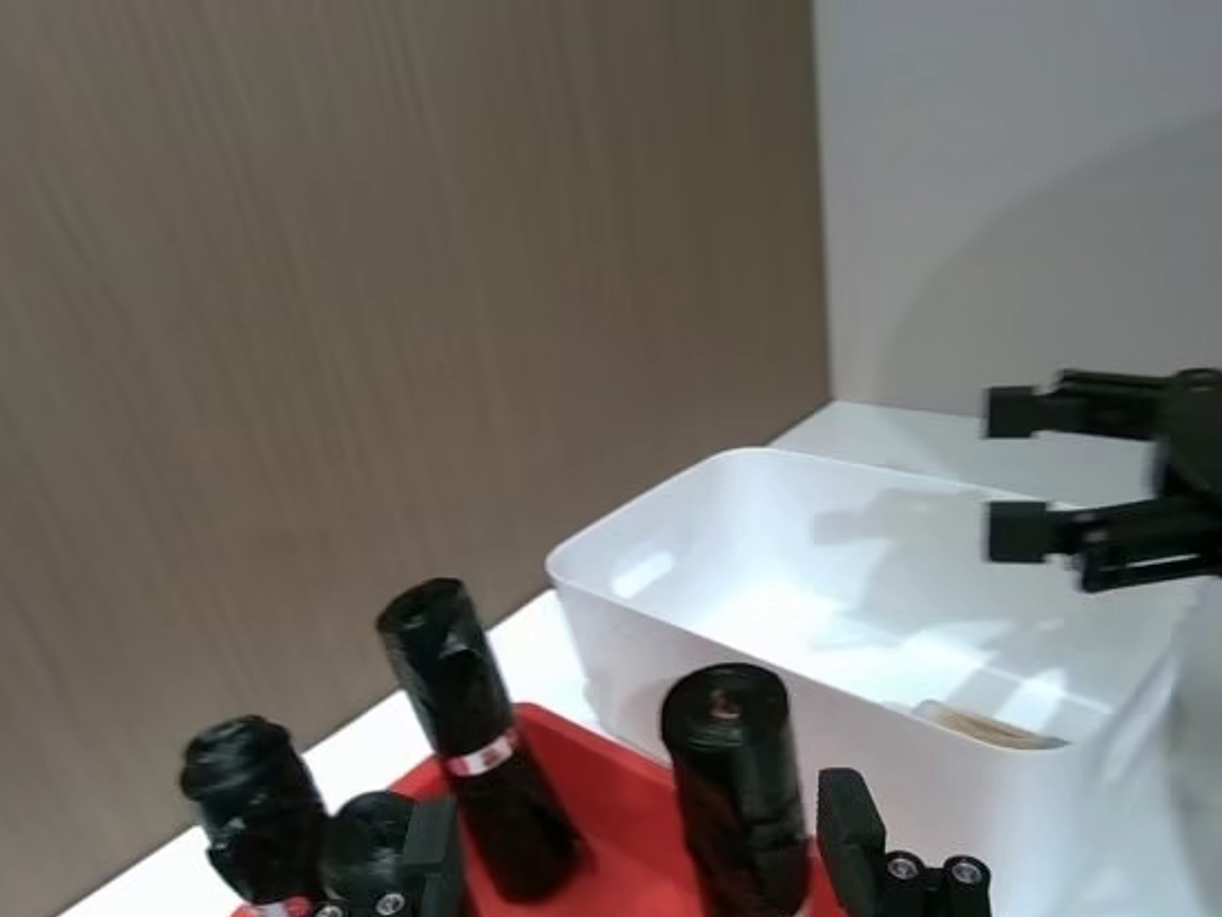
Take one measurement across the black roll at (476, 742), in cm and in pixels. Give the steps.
Physical span ≈ 3.5 cm
Endpoints: (443, 758), (516, 725)
Span in pixels = sqrt((516 - 443)^2 + (758 - 725)^2) = 80 px
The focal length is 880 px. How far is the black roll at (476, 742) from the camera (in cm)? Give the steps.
Depth = focal length * physical span / span in pixels = 880 * 3.5 / 80 = 38.5 cm
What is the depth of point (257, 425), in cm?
50.5
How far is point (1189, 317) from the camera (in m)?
0.69
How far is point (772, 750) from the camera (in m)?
0.28
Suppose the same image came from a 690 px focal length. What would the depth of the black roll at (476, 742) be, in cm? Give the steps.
Depth = focal length * physical span / span in pixels = 690 * 3.5 / 80 = 30.2 cm
